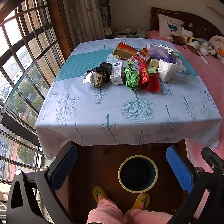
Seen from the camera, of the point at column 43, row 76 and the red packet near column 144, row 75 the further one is the point at column 43, row 76.
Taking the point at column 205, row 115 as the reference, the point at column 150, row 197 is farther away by 339 mm.
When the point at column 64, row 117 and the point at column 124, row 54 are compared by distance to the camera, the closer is the point at column 64, row 117.
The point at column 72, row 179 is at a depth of 741 mm.
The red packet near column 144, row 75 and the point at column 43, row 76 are 680 mm apart.
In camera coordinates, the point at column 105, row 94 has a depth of 323 mm.
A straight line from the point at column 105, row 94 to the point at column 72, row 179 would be 829 mm long.
